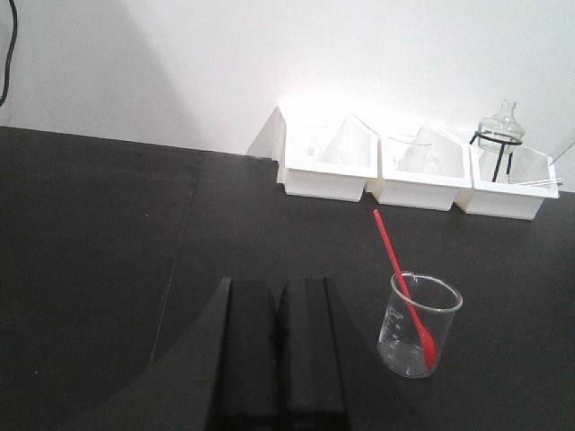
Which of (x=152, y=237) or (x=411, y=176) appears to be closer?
(x=152, y=237)

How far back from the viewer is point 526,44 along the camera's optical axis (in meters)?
0.884

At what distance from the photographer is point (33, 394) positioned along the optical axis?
0.305 metres

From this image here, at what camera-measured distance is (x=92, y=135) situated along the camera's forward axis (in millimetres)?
866

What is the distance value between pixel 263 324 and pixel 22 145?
80.1 cm

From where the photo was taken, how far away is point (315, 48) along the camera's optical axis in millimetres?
846

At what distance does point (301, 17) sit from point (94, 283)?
0.614 meters

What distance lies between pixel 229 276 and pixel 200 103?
480 millimetres

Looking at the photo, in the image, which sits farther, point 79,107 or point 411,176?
point 79,107

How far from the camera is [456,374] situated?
385 mm

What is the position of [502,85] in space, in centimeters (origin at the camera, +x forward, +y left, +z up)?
(91.2, -46.4, 22.8)

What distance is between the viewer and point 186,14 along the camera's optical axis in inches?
31.62

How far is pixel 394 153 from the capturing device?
0.774 metres

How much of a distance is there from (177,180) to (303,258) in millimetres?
285

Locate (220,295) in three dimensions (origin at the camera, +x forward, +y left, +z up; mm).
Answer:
(105, 13, -24)

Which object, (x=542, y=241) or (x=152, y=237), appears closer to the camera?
(x=152, y=237)

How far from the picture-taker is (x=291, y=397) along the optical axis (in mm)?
77
